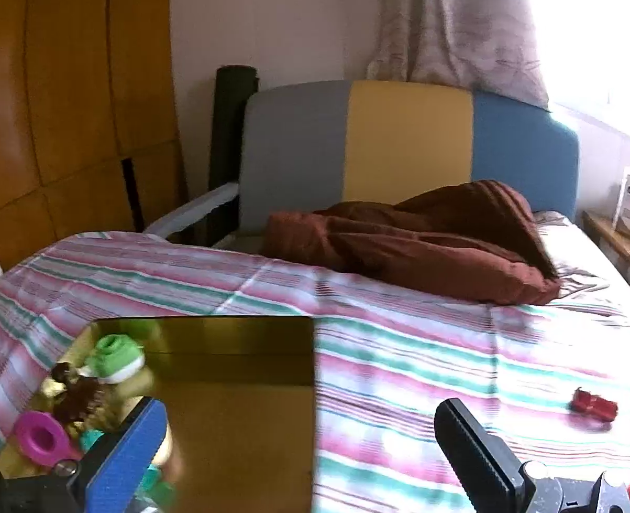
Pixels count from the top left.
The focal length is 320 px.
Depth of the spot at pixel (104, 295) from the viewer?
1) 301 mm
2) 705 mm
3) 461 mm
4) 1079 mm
3
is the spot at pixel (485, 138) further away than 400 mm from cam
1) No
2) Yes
2
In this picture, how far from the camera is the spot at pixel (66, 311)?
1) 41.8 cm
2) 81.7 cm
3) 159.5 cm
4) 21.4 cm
1
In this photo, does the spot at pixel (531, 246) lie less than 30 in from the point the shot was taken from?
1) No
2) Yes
2
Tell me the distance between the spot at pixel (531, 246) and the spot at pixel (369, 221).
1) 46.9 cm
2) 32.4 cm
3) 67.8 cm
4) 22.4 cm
2
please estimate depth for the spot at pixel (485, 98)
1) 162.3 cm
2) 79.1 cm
2
